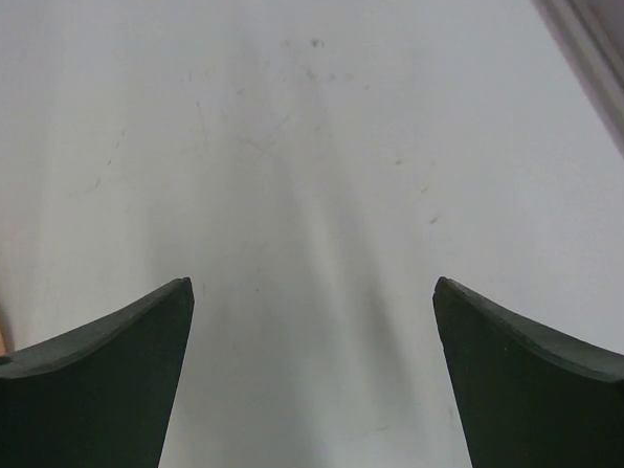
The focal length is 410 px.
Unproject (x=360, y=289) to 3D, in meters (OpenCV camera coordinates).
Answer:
(0.032, 0.037, 0.269)

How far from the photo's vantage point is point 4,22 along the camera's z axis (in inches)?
15.88

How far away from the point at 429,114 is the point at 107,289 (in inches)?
10.56

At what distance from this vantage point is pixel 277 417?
250mm

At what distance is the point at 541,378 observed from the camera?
0.078 metres

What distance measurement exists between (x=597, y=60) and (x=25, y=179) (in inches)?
18.08

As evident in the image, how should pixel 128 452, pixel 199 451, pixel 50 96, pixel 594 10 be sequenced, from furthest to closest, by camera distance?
pixel 50 96 > pixel 594 10 > pixel 199 451 > pixel 128 452

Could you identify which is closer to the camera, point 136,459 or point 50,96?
point 136,459

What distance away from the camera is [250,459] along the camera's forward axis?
0.802 ft

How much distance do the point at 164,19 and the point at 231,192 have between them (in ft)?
0.634

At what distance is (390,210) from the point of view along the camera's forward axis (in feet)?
0.932

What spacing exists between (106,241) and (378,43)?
26.4 centimetres

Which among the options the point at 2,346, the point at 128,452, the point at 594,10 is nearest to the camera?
the point at 128,452

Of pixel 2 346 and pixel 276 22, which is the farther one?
pixel 276 22

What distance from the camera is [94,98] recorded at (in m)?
0.356

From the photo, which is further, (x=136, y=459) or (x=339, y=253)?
(x=339, y=253)

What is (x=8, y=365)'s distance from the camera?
7.4 cm

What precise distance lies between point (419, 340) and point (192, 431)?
0.154 metres

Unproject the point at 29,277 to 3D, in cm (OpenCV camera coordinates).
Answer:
(-21.2, 3.3, 30.6)

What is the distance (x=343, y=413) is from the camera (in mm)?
246

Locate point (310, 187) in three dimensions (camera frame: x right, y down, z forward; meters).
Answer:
(-0.001, -0.033, 0.298)

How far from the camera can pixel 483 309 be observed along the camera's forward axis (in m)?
0.109

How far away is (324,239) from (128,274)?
14.4 cm
